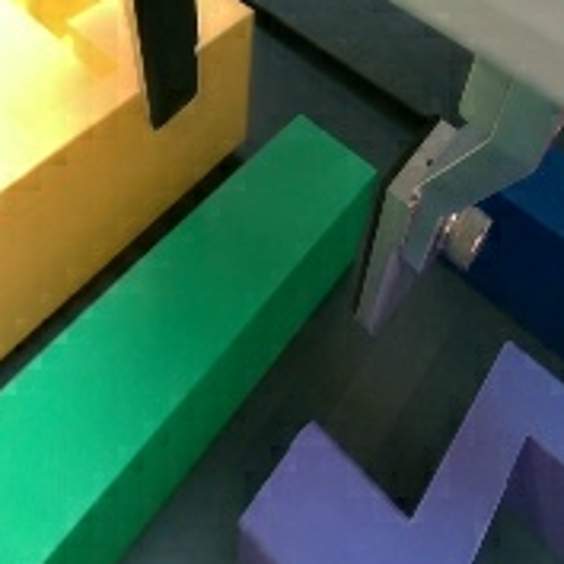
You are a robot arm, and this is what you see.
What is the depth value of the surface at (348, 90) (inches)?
11.0 in.

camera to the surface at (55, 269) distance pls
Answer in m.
0.172 m.

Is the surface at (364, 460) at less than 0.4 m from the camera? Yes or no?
Yes.

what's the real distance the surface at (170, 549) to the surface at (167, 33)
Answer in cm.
11.8 cm.

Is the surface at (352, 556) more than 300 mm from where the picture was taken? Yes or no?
No.

